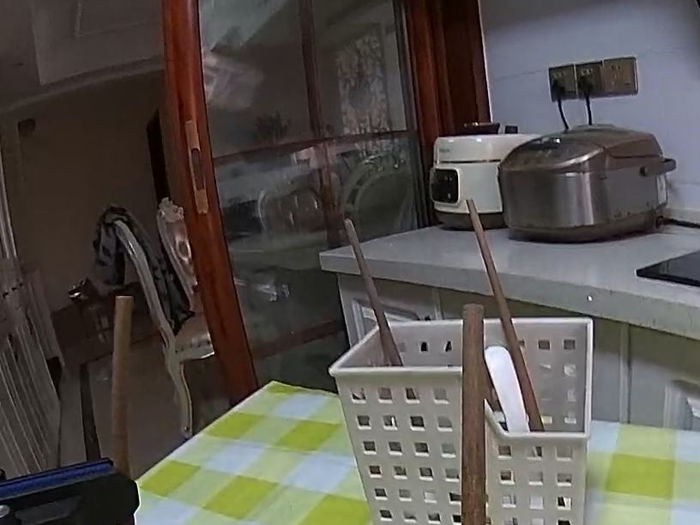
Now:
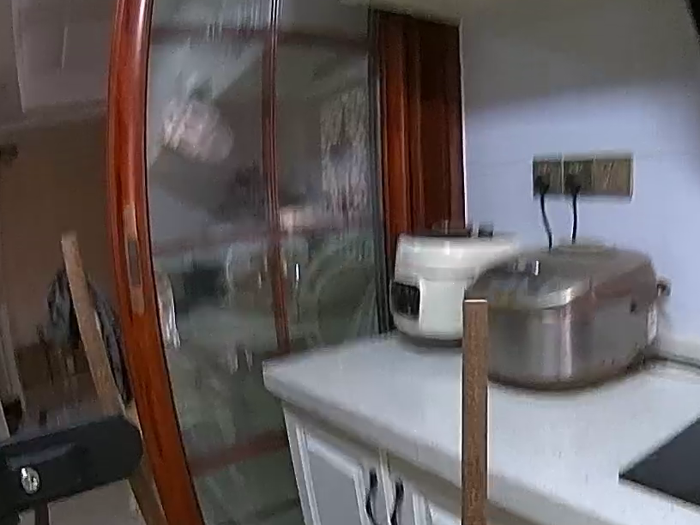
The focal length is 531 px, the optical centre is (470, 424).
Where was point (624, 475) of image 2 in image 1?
[640, 271]
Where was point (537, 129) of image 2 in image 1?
[550, 42]
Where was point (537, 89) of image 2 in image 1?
[547, 9]
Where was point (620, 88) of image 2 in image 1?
[620, 2]
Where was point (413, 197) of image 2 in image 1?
[442, 111]
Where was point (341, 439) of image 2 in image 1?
[395, 297]
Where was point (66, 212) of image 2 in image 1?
[91, 175]
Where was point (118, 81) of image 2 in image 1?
[173, 19]
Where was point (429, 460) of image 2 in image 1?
[478, 284]
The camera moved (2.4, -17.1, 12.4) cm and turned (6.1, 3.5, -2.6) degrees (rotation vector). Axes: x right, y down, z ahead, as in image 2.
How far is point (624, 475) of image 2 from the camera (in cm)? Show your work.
Same point in image 1: (640, 271)
Lens distortion: too large to triangulate
Estimated depth ~ 54.9 cm
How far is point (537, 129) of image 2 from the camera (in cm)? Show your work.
Same point in image 1: (550, 42)
Lens distortion: too large to triangulate
Estimated depth ~ 107.1 cm
